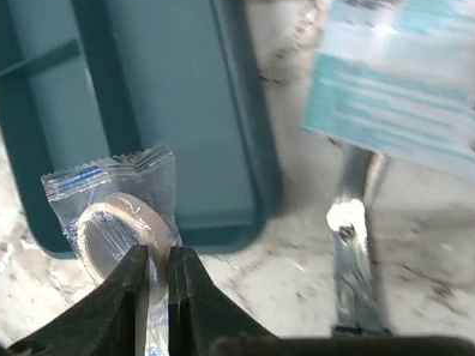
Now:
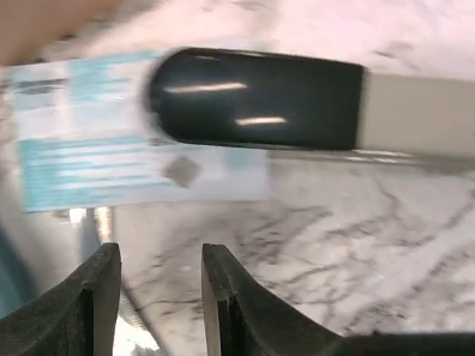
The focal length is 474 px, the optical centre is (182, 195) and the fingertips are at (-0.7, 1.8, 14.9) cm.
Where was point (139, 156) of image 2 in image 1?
[452, 116]
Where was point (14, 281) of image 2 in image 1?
[266, 185]
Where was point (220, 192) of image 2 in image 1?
out of view
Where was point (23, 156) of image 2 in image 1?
[318, 70]
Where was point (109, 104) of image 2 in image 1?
[442, 44]
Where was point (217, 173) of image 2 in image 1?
out of view
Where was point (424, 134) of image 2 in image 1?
out of view
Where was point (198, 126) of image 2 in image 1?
out of view
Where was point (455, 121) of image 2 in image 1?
out of view
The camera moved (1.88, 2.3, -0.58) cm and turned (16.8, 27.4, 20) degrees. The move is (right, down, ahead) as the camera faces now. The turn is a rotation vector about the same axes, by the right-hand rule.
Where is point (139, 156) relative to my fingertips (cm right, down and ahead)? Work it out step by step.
Match in image 1: (452, 116)
Lens distortion: small
Corrected for the turn = (452, 116) rotated by (-16.8, -27.4, -20) degrees = (187, 218)
Parallax in y = 218 - 156 = 62 px
Pixels from centre = 218 - 195 = 23 px
Depth = (focal length * move down - pixels from centre * move ahead) / parallax = (474 * 2.3 - 23 * (-0.58)) / 62 = (1090.2 - (-13.34)) / 62 = 1103.54 / 62 = 17.8 cm
Right of the camera = (x - centre x) * depth / focal length = (139 - 182) * 17.8 / 474 = -1.6 cm
Down from the camera = (y - centre y) * depth / focal length = (156 - 195) * 17.8 / 474 = -1.5 cm
Offset = (right, down, depth) - fingertips = (-1.6, -1.5, 17.8) - (-0.7, 1.8, 14.9) = (-0.9, -3.3, 2.9) cm
Between the fingers? no
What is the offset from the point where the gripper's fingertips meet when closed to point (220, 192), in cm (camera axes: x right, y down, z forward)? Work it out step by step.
Match in image 1: out of view, so can't triangulate
Estimated depth ≈ 17.6 cm
Right of the camera = (x - centre x) * depth / focal length = (220 - 182) * 17.6 / 474 = 1.4 cm
Down from the camera = (y - centre y) * depth / focal length = (192 - 195) * 17.6 / 474 = -0.1 cm
Offset = (right, down, depth) - fingertips = (1.4, -0.1, 17.6) - (-0.7, 1.8, 14.9) = (2.1, -1.9, 2.7) cm
Between the fingers? no
